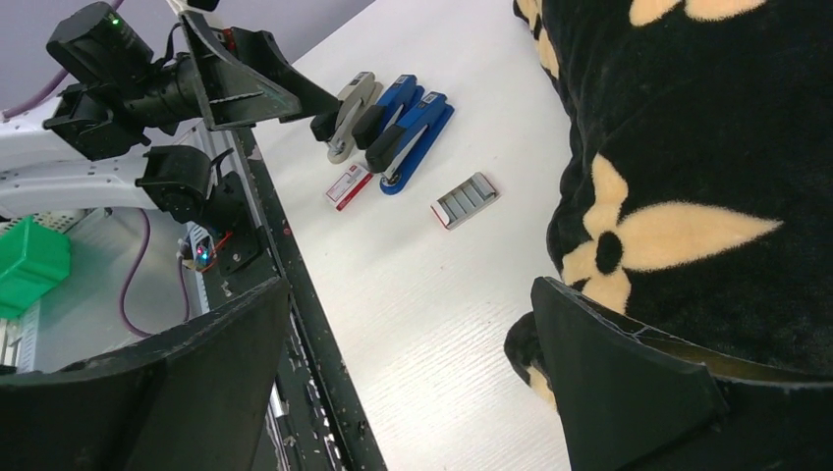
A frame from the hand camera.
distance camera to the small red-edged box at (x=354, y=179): 589 millimetres.
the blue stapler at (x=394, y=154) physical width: 64 millimetres.
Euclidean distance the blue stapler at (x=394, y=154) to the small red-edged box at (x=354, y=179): 84 millimetres.
